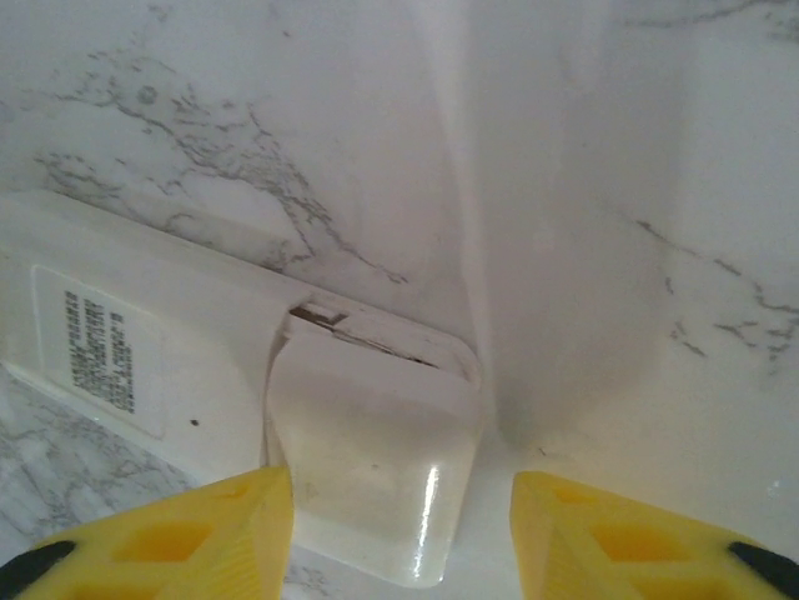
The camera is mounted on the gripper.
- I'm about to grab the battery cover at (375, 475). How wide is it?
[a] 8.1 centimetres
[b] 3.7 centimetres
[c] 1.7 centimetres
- [b]
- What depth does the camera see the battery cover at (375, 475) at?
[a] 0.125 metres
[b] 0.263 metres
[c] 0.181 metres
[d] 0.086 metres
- [d]
